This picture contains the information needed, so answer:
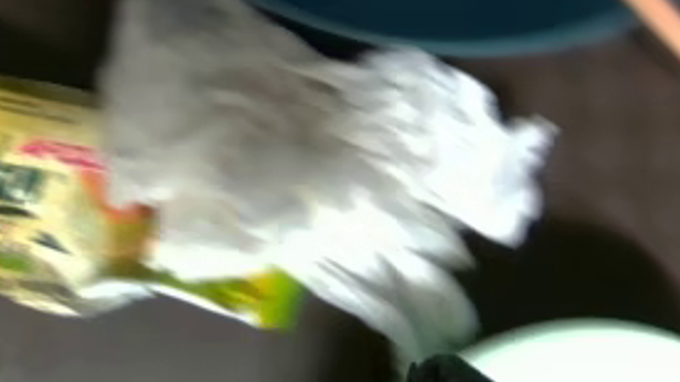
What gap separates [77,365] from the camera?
208mm

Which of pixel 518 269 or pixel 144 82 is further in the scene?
pixel 518 269

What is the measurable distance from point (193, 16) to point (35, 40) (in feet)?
0.166

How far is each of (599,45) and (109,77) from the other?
143 millimetres

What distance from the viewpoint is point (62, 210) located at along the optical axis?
0.193 metres

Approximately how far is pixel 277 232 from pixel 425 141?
0.043 metres

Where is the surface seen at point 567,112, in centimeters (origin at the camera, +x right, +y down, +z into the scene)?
(6.3, -2.3, 24.4)

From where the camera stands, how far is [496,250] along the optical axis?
0.780 feet

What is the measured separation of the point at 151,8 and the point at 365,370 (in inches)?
4.44

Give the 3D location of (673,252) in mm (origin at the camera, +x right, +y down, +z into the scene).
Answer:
(91, 16, 251)

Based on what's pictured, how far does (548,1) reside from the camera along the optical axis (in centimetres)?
21.2

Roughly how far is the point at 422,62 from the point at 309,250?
0.053m

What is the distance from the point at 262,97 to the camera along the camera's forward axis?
194 mm

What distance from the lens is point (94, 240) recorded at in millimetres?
197

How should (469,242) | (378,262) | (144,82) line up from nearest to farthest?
(144,82), (378,262), (469,242)

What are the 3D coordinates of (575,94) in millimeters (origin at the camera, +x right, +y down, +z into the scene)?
(65, -28, 245)

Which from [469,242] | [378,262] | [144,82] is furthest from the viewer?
[469,242]

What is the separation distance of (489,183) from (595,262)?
54 mm

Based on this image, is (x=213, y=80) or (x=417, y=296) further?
(x=417, y=296)

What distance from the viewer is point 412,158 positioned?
0.202 meters

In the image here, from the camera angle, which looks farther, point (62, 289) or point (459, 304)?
point (459, 304)

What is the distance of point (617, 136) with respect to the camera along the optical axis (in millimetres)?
247

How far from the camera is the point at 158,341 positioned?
0.701ft
